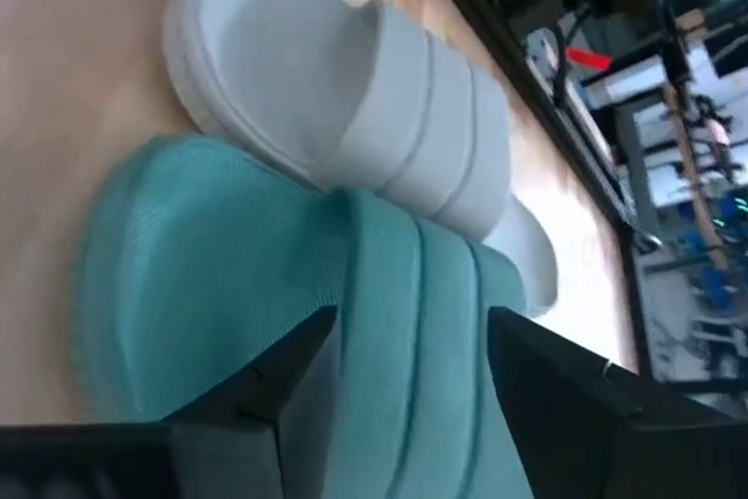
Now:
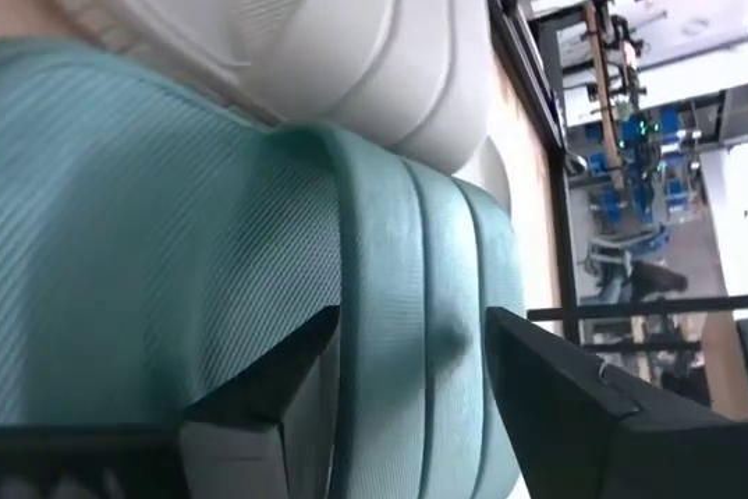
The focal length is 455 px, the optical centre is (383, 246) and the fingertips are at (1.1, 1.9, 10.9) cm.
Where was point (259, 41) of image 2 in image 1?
[324, 148]
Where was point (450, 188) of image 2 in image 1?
[456, 242]
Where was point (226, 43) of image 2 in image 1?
[301, 149]
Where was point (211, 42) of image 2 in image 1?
[290, 148]
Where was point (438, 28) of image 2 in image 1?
[461, 128]
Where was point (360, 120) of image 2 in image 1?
[400, 199]
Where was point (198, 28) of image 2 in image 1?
[283, 140]
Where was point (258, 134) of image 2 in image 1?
[312, 196]
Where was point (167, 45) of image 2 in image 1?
[262, 150]
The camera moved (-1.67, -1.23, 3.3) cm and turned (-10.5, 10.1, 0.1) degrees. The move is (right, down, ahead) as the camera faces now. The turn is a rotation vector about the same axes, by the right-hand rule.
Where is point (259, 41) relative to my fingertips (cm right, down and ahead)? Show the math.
In image 1: (324, 148)
Lens distortion: small
Corrected for the turn = (324, 148) rotated by (10.5, -10.1, -0.1) degrees = (233, 50)
Shift in x = 233 - 259 = -26 px
Pixels from centre = 233 - 383 = -150 px
Depth = (focal length · move right - pixels from centre · move ahead) / shift = (455 · (-1.67) - (-150) · 3.3) / (-26) = (-759.85 - (-495)) / (-26) = -264.85 / (-26) = 10.2 cm
Right of the camera = (x - centre x) · depth / focal length = (259 - 383) · 10.2 / 455 = -2.8 cm
Down from the camera = (y - centre y) · depth / focal length = (41 - 246) · 10.2 / 455 = -4.6 cm
Offset = (right, down, depth) - fingertips = (-2.8, -4.6, 10.2) - (1.1, 1.9, 10.9) = (-3.9, -6.5, -0.7) cm
Is that point where the fingertips would close? no
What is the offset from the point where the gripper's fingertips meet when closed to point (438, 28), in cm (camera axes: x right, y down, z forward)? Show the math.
In image 1: (461, 128)
Lens distortion: small
Corrected for the turn = (461, 128) rotated by (10.5, -10.1, -0.1) degrees = (382, 36)
Shift in x = 382 - 438 = -56 px
Pixels from centre = 382 - 383 = -1 px
Depth = (focal length · move right - pixels from centre · move ahead) / shift = (455 · (-1.67) - (-1) · 3.3) / (-56) = (-759.85 - (-3.3)) / (-56) = -756.55 / (-56) = 13.5 cm
Right of the camera = (x - centre x) · depth / focal length = (438 - 383) · 13.5 / 455 = 1.6 cm
Down from the camera = (y - centre y) · depth / focal length = (28 - 246) · 13.5 / 455 = -6.5 cm
Offset = (right, down, depth) - fingertips = (1.6, -6.5, 13.5) - (1.1, 1.9, 10.9) = (0.5, -8.4, 2.6) cm
Is that point where the fingertips would close? no
